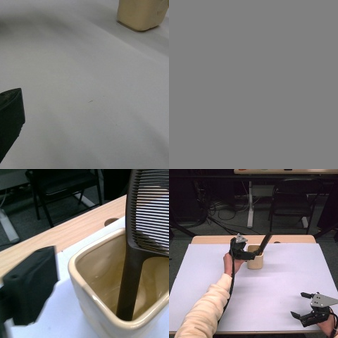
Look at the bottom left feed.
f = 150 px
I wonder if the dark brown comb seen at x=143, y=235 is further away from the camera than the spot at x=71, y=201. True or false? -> False
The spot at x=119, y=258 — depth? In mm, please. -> 182
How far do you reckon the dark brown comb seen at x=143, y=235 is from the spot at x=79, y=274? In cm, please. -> 6.6
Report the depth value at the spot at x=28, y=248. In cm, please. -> 34.0
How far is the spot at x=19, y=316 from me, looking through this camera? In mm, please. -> 71
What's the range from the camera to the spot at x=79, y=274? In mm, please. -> 126
